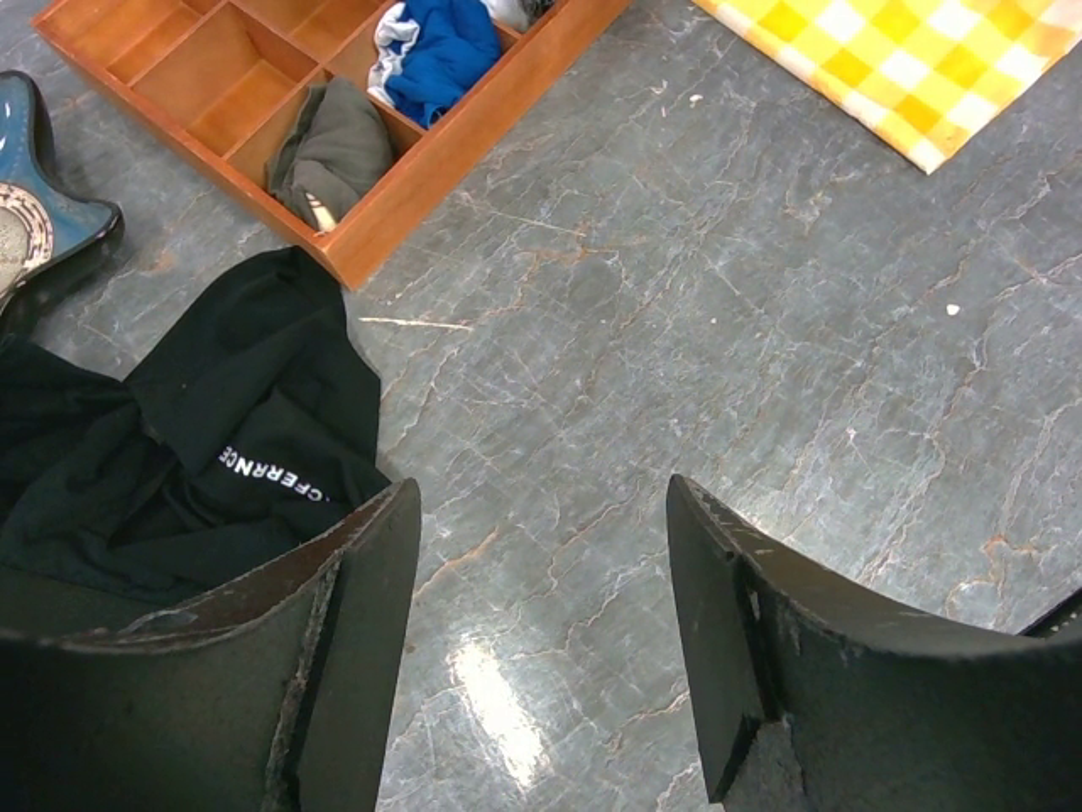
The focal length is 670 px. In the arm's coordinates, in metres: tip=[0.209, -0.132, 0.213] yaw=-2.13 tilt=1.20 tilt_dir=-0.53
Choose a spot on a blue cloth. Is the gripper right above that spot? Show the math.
Blue cloth: at (457, 49)
Where the gripper would land: (570, 568)
Gap right in the picture ~ -0.060 m
Gap up in the picture ~ 0.287 m
Picture right, in the arm's axes = (cos(yaw), sin(yaw)) = (cos(-2.13), sin(-2.13)) = (-0.531, -0.848)
Picture up, in the arm's axes = (-sin(yaw), cos(yaw)) = (0.848, -0.531)
Move = gap right * picture right + gap up * picture up = -0.060 * (-0.531, -0.848) + 0.287 * (0.848, -0.531) = (0.275, -0.102) m
New position = tip + move = (0.209, -0.132) + (0.275, -0.102) = (0.484, -0.234) m
Distance to move = sqrt(0.275**2 + (-0.102)**2) = 0.293 m
Lined up (within 0.02 m)? 0.293 >= 0.02, so no
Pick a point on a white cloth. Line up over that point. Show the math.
White cloth: at (393, 29)
Where the gripper would land: (570, 568)
Gap right in the picture ~ -0.100 m
Gap up in the picture ~ 0.305 m
Picture right, in the arm's axes = (cos(yaw), sin(yaw)) = (cos(-2.13), sin(-2.13)) = (-0.531, -0.848)
Picture up, in the arm's axes = (-sin(yaw), cos(yaw)) = (0.848, -0.531)
Move = gap right * picture right + gap up * picture up = -0.100 * (-0.531, -0.848) + 0.305 * (0.848, -0.531) = (0.312, -0.077) m
New position = tip + move = (0.209, -0.132) + (0.312, -0.077) = (0.521, -0.209) m
Distance to move = sqrt(0.312**2 + (-0.077)**2) = 0.321 m
Lined up to begin with (within 0.02 m)? 0.321 >= 0.02, so no
